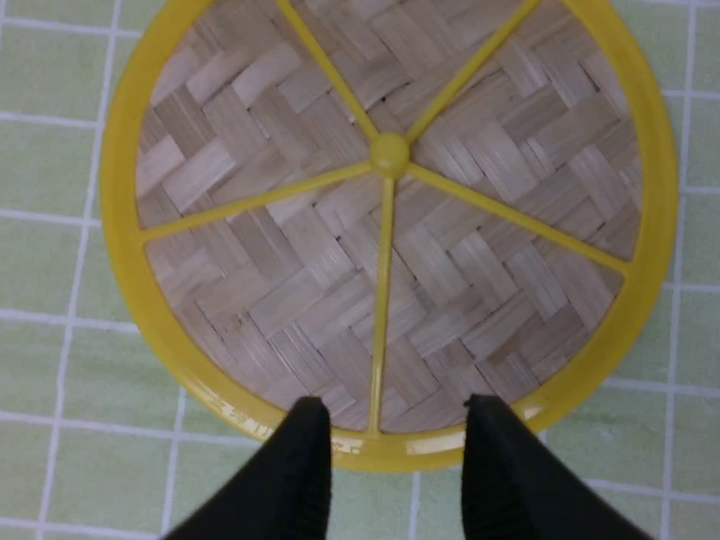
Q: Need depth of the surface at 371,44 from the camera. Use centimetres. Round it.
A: 27cm
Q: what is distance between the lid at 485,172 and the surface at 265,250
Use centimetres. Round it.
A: 9cm
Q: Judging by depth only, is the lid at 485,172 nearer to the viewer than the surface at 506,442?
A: no
